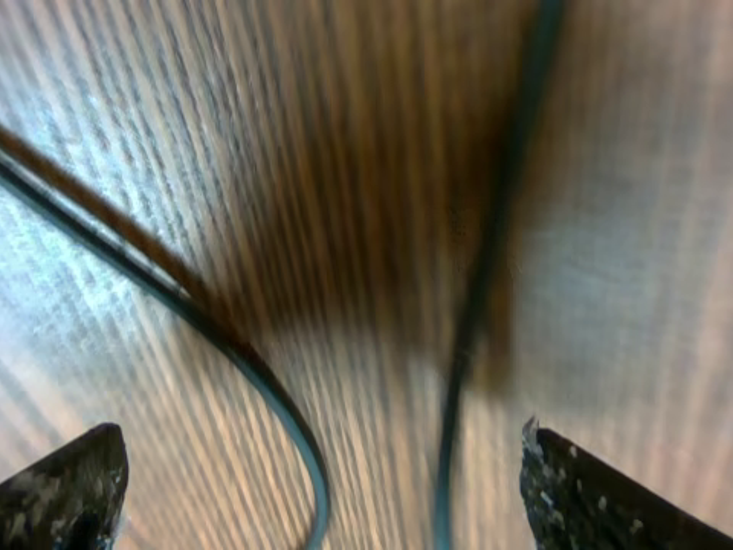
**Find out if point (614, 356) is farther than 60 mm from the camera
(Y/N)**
Y

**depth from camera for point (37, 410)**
about 12 cm

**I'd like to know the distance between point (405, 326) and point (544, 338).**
about 3 cm

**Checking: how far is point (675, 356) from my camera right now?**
about 11 cm

